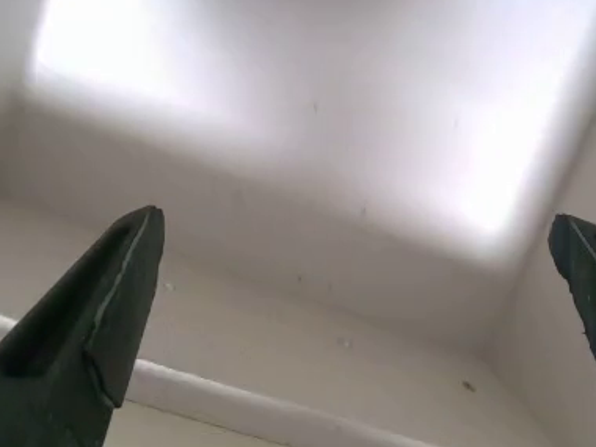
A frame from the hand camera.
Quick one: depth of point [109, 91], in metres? About 0.307 m.
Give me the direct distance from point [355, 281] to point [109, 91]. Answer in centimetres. About 19.0 cm.
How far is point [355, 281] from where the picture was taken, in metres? About 0.339 m.
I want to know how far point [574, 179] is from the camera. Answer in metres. About 0.301 m.
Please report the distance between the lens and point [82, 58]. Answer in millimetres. About 301 mm.
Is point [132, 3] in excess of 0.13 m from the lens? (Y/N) Y.
